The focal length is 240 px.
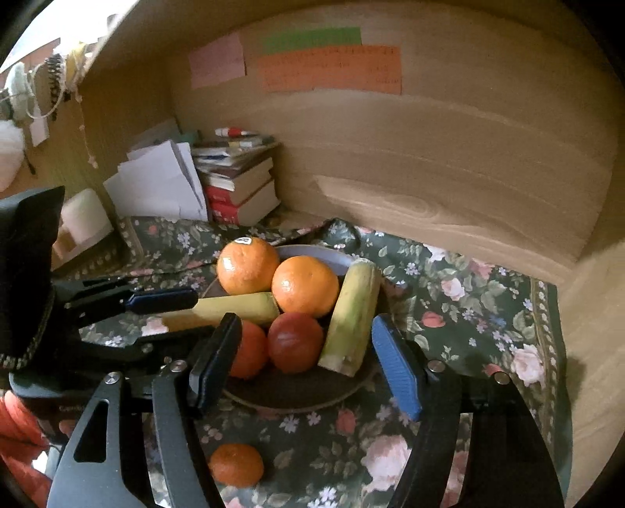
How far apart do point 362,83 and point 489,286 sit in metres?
0.302

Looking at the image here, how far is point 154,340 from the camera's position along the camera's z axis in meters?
0.107

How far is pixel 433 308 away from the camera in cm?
23.5

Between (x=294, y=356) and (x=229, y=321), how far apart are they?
8.5cm

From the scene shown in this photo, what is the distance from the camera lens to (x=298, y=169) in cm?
36.6

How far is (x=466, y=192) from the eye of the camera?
0.247m

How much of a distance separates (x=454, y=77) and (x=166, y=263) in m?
0.444

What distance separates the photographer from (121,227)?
338 millimetres

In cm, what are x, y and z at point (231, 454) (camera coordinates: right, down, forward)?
(-5.0, 13.1, 11.7)

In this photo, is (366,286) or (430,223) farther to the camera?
(430,223)

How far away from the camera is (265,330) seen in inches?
8.11

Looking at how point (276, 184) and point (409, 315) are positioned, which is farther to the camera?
point (276, 184)

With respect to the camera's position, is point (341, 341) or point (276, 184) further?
point (276, 184)

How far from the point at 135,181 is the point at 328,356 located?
421 mm

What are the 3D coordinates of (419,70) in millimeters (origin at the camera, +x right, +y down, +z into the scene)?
(127, -212, 186)

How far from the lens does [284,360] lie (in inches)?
6.78

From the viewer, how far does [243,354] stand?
168 millimetres

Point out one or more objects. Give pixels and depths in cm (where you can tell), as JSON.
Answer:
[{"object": "white mug", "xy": [84, 218]}, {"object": "dark brown plate", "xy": [296, 390], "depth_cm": 17.3}, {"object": "small tangerine", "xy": [236, 462]}]
